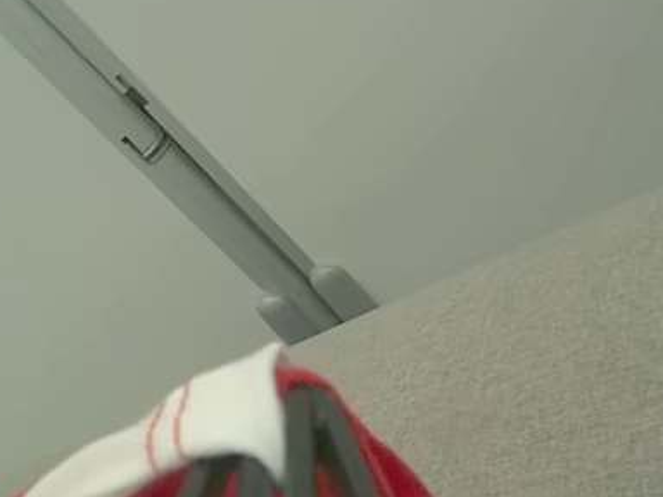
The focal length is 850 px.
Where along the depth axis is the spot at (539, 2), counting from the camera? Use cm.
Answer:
60.2 centimeters
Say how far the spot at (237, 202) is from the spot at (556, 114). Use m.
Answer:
0.286 meters
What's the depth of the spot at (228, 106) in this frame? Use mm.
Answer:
713 millimeters
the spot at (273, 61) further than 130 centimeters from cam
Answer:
Nope
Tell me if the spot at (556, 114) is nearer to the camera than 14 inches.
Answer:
Nope
